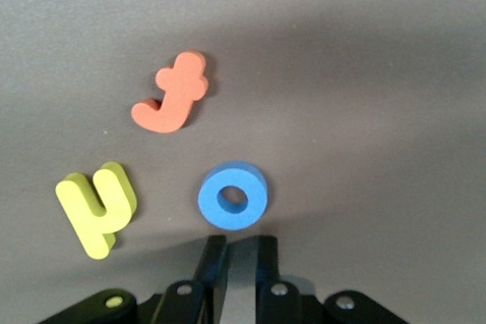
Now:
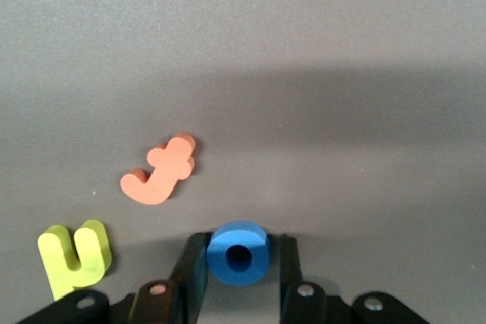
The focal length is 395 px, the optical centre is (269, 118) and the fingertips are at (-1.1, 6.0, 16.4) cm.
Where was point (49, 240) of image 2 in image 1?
[68, 190]
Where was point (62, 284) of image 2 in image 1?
[90, 233]
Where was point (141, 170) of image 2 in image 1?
[152, 99]
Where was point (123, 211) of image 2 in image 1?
[140, 147]
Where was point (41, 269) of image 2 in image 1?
[65, 221]
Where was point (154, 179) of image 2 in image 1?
[166, 104]
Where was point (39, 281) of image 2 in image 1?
[66, 235]
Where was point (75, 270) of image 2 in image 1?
[101, 216]
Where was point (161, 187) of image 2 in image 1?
[175, 112]
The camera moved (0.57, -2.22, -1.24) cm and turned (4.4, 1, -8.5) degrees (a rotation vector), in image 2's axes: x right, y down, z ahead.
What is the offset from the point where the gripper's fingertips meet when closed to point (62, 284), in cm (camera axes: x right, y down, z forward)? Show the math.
In image 1: (90, 233)
Lens distortion: small
Without the rotation = (90, 233) rotated by (-4.4, -1, 8.5) degrees = (59, 238)
Disparity in y = 238 − 284 = -46 px
Pixels from centre = 238 − 118 = 120 px
Depth = (focal length × move down − pixels from centre × move ahead) / disparity = (395 × (-2.22) − 120 × (-1.24)) / (-46) = (-876.9 − (-148.8)) / (-46) = -728.1 / (-46) = 15.8 cm
Right of the camera = (x − centre x) × depth / focal length = (62 − 269) × 15.8 / 395 = -8.3 cm
Down from the camera = (y − centre y) × depth / focal length = (284 − 118) × 15.8 / 395 = 6.6 cm
From the fingertips = (right, down, depth) − fingertips = (-8.3, 6.6, 15.8) − (-1.1, 6.0, 16.4) = (-7.2, 0.6, -0.6) cm
Between the fingers? no
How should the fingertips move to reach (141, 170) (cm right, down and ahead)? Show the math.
In image 1: (152, 99)
Lens distortion: small
Without the rotation = (152, 99) rotated by (-4.4, -1, 8.5) degrees = (147, 112)
Disparity in y = 112 − 170 = -58 px
Pixels from centre = 112 − 118 = -6 px
Depth = (focal length × move down − pixels from centre × move ahead) / disparity = (395 × (-2.22) − (-6) × (-1.24)) / (-58) = (-876.9 − 7.44) / (-58) = -884.34 / (-58) = 15.2 cm
Right of the camera = (x − centre x) × depth / focal length = (141 − 269) × 15.2 / 395 = -4.9 cm
Down from the camera = (y − centre y) × depth / focal length = (170 − 118) × 15.2 / 395 = 2.0 cm
From the fingertips = (right, down, depth) − fingertips = (-4.9, 2.0, 15.2) − (-1.1, 6.0, 16.4) = (-3.8, -4.0, -1.2) cm
Between the fingers? no
